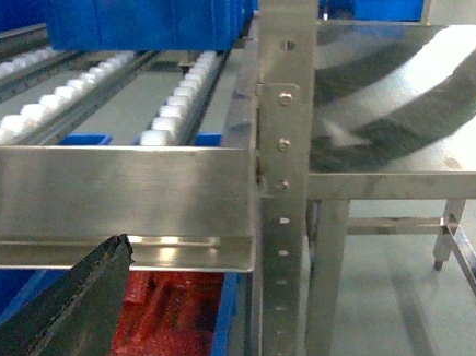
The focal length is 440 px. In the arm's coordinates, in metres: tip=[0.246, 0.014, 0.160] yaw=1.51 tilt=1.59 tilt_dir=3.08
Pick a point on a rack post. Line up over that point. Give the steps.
Rack post: at (282, 128)
Where the gripper would land: below the picture
Error right in the picture: about 0.004 m
Error up in the picture: about 0.293 m
Picture right, in the arm's axes = (cos(yaw), sin(yaw)) = (cos(1.51), sin(1.51)) = (0.061, 0.998)
Picture up, in the arm's axes = (-sin(yaw), cos(yaw)) = (-0.998, 0.061)
Move = error right * picture right + error up * picture up = 0.004 * (0.061, 0.998) + 0.293 * (-0.998, 0.061) = (-0.292, 0.022) m
Goal = tip + move = (0.246, 0.014) + (-0.292, 0.022) = (-0.046, 0.036) m
Distance to move = sqrt((-0.292)^2 + 0.022^2) = 0.293 m
Already lined up (within 0.02 m)? 0.293 >= 0.02, so no
